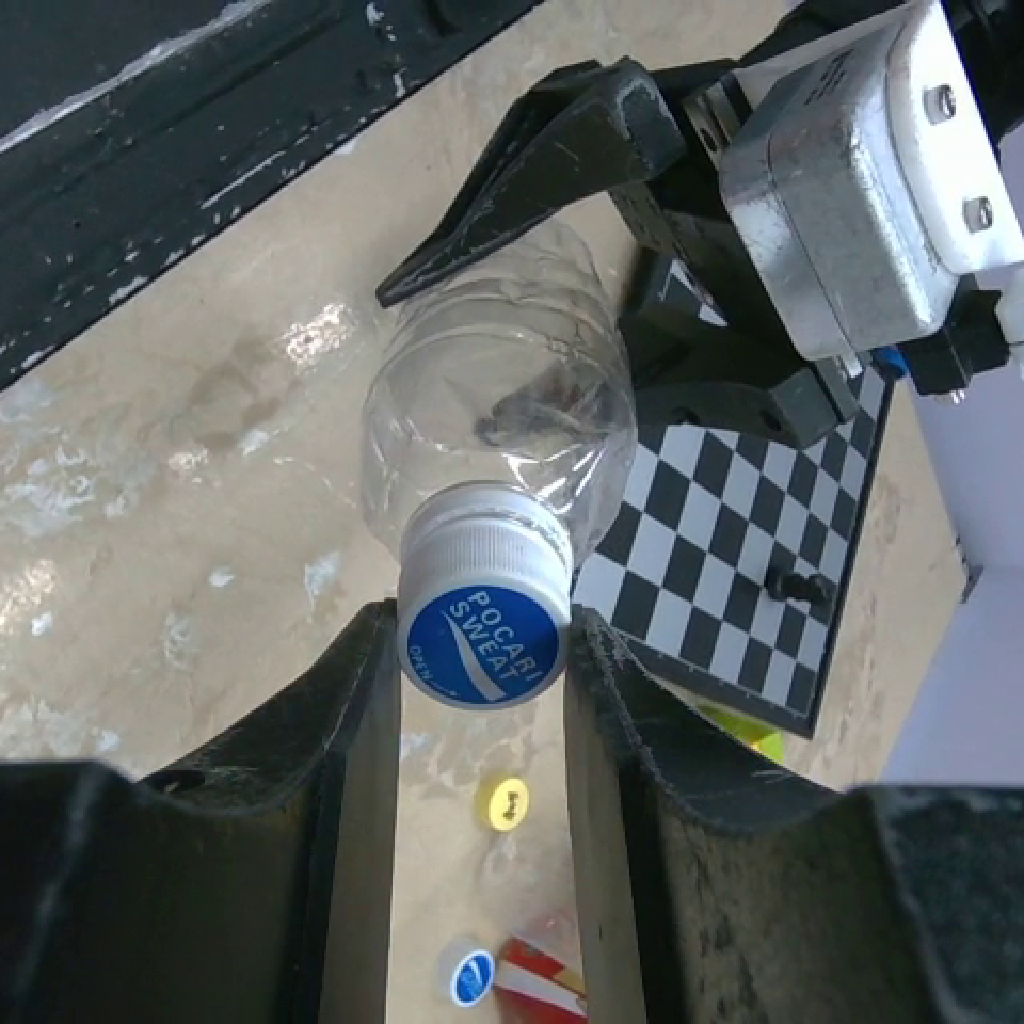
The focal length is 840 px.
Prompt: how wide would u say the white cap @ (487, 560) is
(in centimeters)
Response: 2.7 cm.

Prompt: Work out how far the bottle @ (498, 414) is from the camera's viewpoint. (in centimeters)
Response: 17.1 cm.

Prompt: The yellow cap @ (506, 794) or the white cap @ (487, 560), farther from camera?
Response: The yellow cap.

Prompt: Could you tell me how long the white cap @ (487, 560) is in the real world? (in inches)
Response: 1.5 in.

